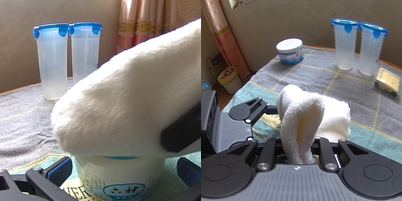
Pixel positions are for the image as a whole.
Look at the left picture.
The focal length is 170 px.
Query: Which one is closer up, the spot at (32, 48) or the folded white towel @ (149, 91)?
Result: folded white towel @ (149, 91)
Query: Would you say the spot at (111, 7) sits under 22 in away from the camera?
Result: nope
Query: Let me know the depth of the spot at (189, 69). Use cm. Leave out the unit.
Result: 9.0
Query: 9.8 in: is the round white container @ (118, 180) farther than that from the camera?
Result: nope
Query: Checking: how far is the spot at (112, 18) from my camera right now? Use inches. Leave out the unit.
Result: 30.1
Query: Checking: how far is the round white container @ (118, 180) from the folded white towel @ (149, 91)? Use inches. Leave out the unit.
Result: 2.9
